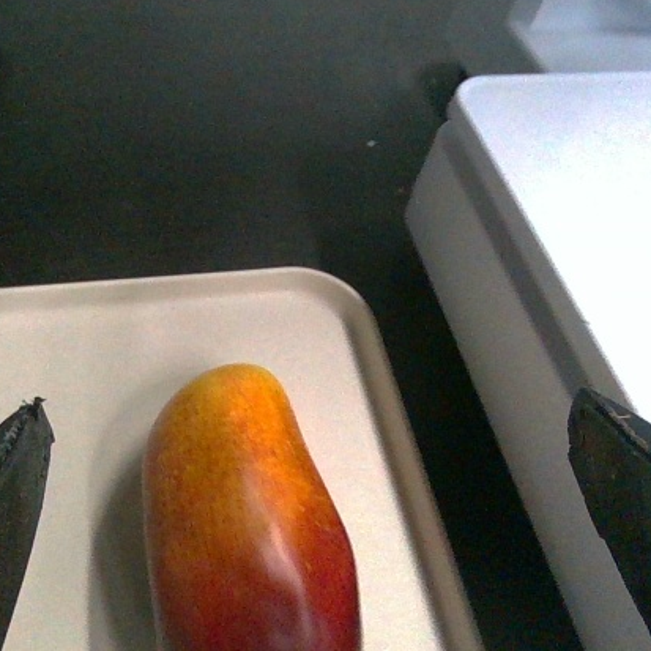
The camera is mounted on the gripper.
Where is the mango vertically relative to where my hand is pointing, in the wrist camera image? Jog 2.8 inches down.
Q: lateral offset of the mango from the end effector's fingertips. Best guess: 0.3 inches to the left.
Can you tell how far the mango is from the camera? The camera is 6.8 inches from the mango.
